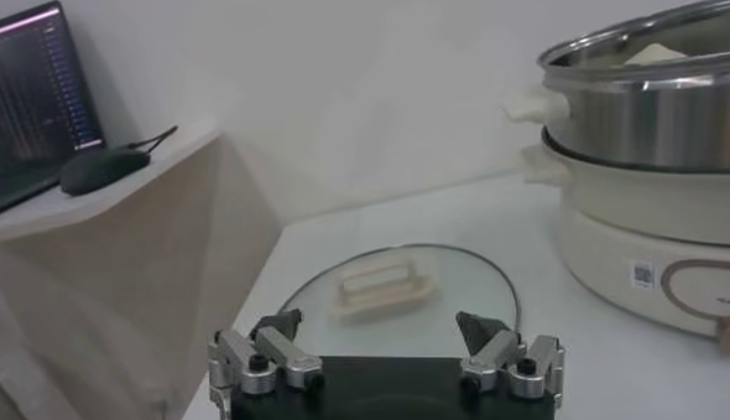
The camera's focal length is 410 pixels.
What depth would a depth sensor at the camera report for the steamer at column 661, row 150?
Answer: 27.4 centimeters
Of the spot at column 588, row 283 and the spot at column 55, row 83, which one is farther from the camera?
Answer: the spot at column 55, row 83
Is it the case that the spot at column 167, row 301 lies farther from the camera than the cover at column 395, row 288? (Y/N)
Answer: Y
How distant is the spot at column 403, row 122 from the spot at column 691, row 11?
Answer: 38.0 centimeters
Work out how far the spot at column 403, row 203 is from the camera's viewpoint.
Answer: 70.2 centimeters
